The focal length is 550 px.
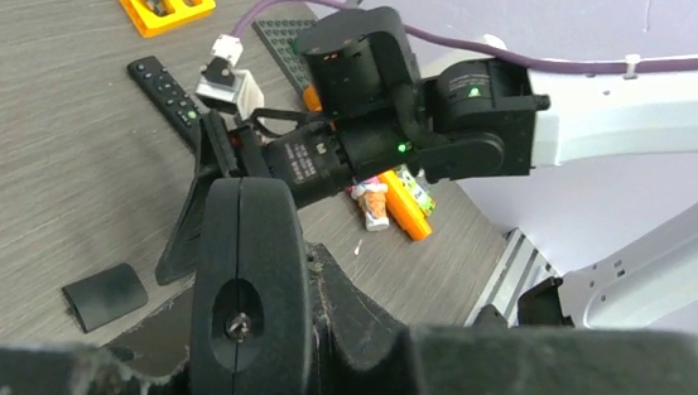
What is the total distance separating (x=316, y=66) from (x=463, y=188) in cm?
57.8

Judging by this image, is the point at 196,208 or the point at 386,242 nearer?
the point at 196,208

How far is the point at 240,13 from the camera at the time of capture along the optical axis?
0.72m

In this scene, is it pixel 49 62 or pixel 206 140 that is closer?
pixel 206 140

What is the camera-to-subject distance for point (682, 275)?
0.47 metres

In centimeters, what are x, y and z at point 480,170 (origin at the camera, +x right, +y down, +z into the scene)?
(8.5, -1.8, 37.4)

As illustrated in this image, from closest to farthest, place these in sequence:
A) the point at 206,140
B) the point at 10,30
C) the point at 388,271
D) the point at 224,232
the point at 224,232
the point at 206,140
the point at 10,30
the point at 388,271

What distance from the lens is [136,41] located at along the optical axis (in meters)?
0.56

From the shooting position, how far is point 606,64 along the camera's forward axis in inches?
14.83

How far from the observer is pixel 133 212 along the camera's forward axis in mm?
453

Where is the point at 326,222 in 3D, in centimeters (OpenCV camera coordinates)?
(-2.7, 2.8, 60.9)

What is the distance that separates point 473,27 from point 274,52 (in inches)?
11.54

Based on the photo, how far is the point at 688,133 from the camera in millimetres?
365

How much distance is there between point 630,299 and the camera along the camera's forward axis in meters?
0.49

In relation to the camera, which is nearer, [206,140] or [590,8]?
[206,140]

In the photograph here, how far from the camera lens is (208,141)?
373 mm

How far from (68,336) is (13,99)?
0.698ft

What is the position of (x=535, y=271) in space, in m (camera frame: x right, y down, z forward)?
(0.274, 0.110, 0.852)

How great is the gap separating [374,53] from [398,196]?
339 mm

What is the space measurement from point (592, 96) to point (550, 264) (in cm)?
58.3

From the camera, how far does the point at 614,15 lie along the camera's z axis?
0.72 meters

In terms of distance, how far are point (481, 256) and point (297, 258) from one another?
2.436 feet

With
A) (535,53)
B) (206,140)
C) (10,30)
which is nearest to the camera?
(206,140)
